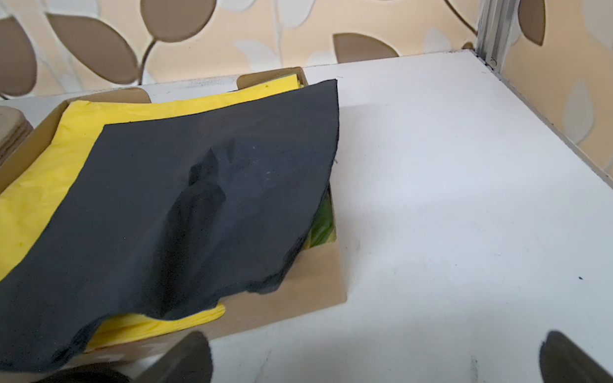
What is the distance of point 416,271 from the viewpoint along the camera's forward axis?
0.719ft

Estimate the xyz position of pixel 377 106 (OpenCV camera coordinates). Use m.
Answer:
(0.083, -0.092, 0.368)

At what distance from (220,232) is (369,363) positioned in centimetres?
10.8

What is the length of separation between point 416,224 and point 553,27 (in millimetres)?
329

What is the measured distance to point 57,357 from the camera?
0.548 ft

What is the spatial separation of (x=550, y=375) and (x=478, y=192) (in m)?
0.194

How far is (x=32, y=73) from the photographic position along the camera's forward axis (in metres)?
0.501

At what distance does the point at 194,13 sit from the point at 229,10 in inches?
1.69

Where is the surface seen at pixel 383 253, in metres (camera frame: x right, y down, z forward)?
(0.056, 0.041, 0.234)

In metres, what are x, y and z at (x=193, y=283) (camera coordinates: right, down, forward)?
(-0.055, 0.043, 0.191)

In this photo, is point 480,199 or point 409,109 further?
point 409,109

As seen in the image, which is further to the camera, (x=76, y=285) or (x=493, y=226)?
(x=493, y=226)

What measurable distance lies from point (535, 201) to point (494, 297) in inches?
3.74

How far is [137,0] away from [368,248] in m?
0.412

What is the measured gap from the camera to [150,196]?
0.777 ft

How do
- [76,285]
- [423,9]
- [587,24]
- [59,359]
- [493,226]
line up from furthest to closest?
1. [423,9]
2. [587,24]
3. [493,226]
4. [76,285]
5. [59,359]

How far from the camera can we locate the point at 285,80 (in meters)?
0.318

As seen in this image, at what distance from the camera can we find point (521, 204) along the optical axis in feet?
0.788

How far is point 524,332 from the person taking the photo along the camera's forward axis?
179mm

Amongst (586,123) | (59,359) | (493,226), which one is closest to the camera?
(59,359)

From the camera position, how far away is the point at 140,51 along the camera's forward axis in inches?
18.98

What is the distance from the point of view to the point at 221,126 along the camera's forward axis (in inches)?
10.39

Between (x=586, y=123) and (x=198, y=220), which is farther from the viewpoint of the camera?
(x=586, y=123)
